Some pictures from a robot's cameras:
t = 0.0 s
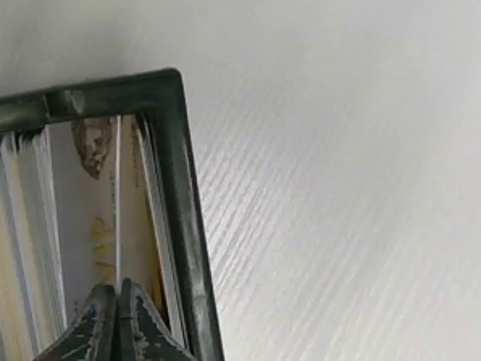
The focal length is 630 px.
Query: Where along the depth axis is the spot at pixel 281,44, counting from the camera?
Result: 26.1cm
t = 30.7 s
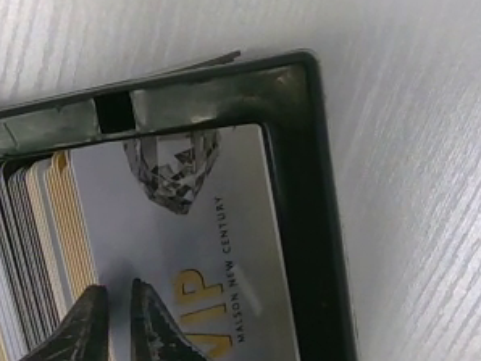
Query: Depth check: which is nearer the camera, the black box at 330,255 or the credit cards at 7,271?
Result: the black box
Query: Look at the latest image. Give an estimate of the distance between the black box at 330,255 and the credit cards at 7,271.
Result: 8.5cm
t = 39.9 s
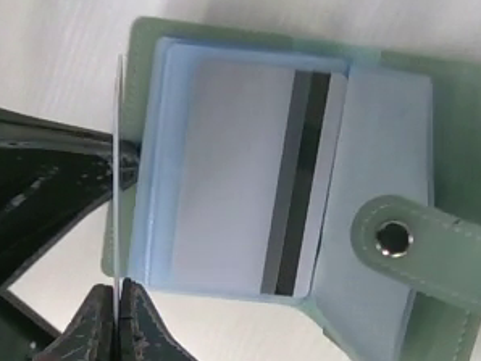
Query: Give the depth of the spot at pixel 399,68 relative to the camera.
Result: 23.1cm
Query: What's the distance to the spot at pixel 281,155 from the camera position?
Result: 22.6cm
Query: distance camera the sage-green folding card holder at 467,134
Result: 20.9cm
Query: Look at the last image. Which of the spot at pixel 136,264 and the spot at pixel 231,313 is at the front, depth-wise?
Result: the spot at pixel 136,264
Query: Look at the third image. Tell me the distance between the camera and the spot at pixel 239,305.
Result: 27.3cm
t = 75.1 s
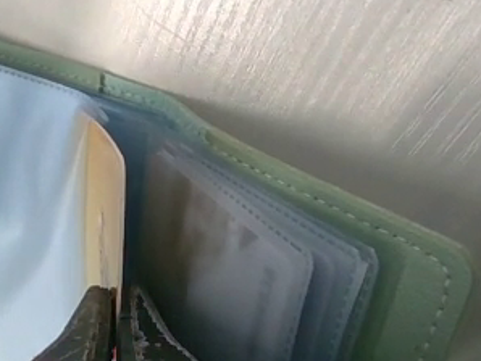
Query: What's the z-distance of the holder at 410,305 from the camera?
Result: 12.6cm
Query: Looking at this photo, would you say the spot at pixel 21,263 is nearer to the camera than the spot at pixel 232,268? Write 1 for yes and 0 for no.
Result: 0
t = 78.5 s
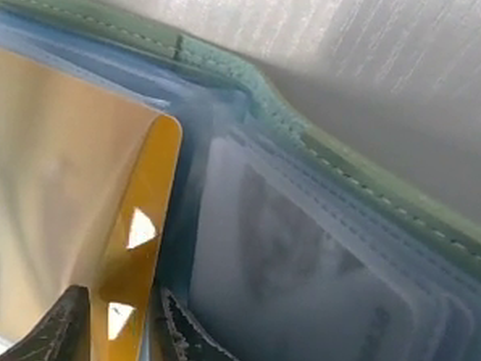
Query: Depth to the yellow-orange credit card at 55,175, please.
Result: 13.9cm
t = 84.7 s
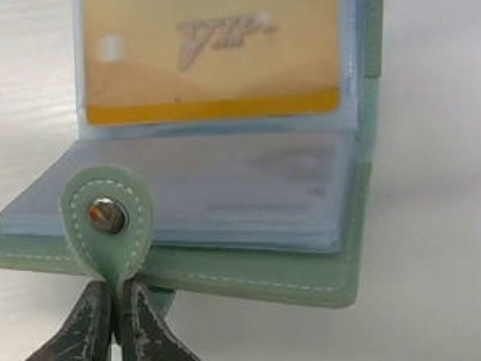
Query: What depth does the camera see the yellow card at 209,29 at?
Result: 20.7cm
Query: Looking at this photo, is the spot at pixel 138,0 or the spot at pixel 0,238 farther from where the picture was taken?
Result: the spot at pixel 138,0
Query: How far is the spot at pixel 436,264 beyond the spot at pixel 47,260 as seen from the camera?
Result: 8.3cm
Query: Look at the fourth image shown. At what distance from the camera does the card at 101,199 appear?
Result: 15.0cm
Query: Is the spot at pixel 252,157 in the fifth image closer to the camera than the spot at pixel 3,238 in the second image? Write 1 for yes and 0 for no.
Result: 1
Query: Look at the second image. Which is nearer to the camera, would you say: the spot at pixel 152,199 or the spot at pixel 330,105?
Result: the spot at pixel 152,199
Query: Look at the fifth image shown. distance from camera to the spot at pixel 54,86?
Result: 13.4cm
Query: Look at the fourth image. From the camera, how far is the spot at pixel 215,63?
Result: 14.5cm
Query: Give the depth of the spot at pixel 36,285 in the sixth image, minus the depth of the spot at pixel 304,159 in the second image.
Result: 8.9cm
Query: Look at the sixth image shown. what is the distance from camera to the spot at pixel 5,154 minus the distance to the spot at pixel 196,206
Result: 6.7cm
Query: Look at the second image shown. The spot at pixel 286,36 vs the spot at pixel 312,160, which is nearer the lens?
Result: the spot at pixel 312,160
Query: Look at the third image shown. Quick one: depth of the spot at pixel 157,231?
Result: 22.8cm
